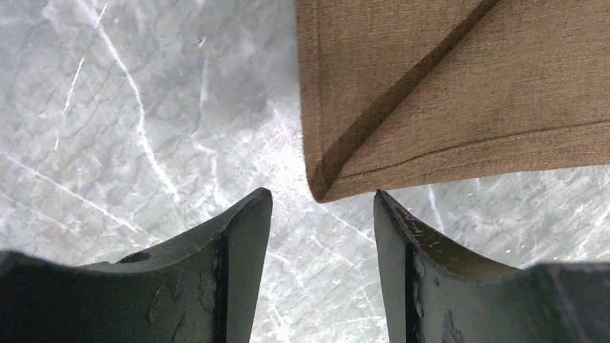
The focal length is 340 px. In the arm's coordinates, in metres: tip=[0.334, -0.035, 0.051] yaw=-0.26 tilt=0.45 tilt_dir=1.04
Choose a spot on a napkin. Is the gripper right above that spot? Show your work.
Napkin: pixel (492, 66)
Spot straight below the gripper: (315, 157)
Offset right in the picture ≈ 0.087 m
Offset up in the picture ≈ 0.048 m
Picture right, in the arm's axes = (cos(yaw), sin(yaw)) = (cos(-0.26), sin(-0.26)) = (0.966, -0.257)
Picture up, in the arm's axes = (-sin(yaw), cos(yaw)) = (0.257, 0.966)
Move = offset right × picture right + offset up × picture up = 0.087 × (0.966, -0.257) + 0.048 × (0.257, 0.966) = (0.096, 0.024) m
New position = tip + move = (0.334, -0.035) + (0.096, 0.024) = (0.430, -0.011) m
Distance to move = √(0.096² + 0.024²) = 0.099 m
Lined up (within 0.02 m)? 0.099 ≥ 0.02, so no
